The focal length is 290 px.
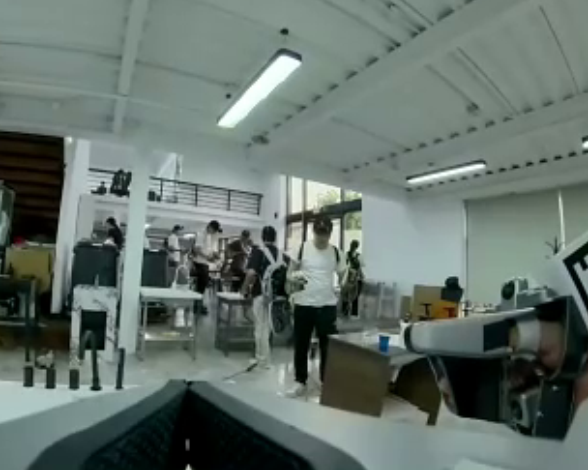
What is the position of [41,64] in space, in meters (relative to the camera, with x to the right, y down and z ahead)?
(-2.076, -1.607, 1.710)

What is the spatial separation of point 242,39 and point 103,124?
2.039 m

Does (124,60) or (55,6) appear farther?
(124,60)

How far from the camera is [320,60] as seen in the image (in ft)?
7.601

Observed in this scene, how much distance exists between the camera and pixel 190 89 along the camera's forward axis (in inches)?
101.66

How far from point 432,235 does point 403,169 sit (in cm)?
188.0

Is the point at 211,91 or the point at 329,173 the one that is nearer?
the point at 211,91

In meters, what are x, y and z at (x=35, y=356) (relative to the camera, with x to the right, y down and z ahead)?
(-2.450, 1.278, 1.983)

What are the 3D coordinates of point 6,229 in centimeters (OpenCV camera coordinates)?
(-342.8, -9.5, 239.9)

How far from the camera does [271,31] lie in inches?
76.42

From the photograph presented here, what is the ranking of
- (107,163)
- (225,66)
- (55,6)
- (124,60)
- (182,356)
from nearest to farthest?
(55,6), (124,60), (225,66), (182,356), (107,163)

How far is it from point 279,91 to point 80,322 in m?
2.998

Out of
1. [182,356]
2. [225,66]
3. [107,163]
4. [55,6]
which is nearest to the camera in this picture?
[55,6]

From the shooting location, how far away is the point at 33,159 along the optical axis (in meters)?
2.828

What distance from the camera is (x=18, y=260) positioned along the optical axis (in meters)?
2.140

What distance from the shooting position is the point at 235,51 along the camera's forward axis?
2110 mm

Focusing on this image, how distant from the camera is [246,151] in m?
4.059

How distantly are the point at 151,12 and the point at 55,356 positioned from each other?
3.250 meters

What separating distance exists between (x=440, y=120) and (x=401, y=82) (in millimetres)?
940

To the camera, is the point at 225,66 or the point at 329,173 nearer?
the point at 225,66

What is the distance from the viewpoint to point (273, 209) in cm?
587.3

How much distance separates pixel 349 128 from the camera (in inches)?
141.38

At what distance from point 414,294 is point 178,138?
511.7 centimetres
